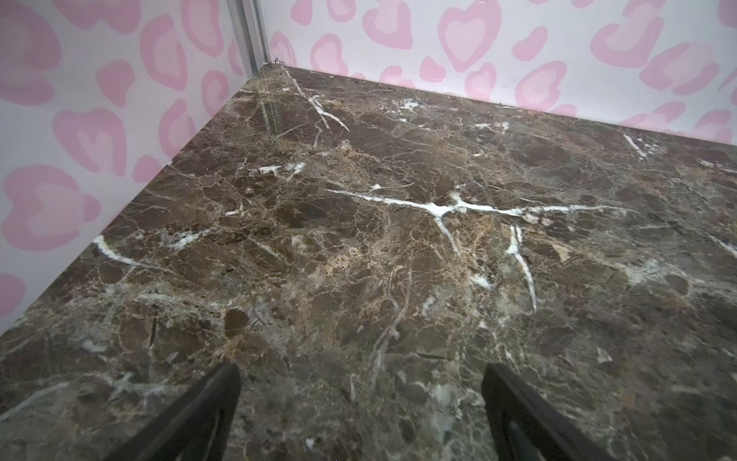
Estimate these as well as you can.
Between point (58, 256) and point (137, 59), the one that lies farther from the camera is point (137, 59).
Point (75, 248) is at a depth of 206 mm.
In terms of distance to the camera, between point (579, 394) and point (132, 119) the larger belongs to point (132, 119).
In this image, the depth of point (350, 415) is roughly 143 mm.
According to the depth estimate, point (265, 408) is 144 mm from the camera.
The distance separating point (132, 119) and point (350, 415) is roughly 327 mm.
